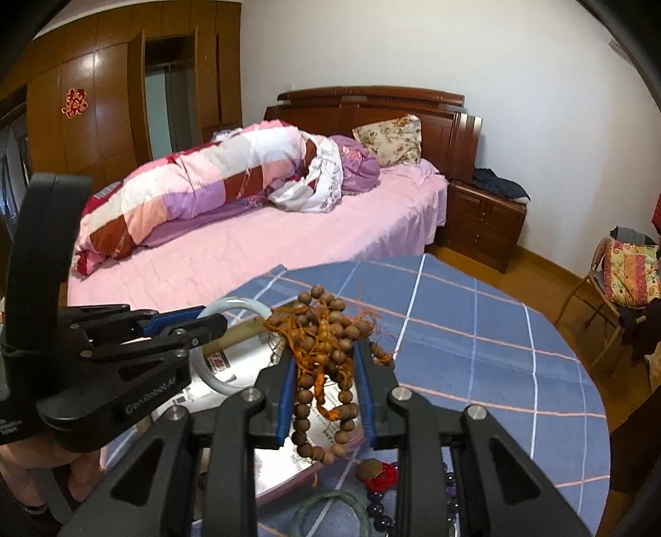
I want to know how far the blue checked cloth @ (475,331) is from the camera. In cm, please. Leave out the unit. 26.6
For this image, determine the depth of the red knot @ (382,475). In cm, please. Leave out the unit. 14.8
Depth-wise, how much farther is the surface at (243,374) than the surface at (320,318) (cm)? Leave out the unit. 11.4
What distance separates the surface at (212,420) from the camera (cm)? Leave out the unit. 6.8
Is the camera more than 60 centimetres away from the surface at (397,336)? No
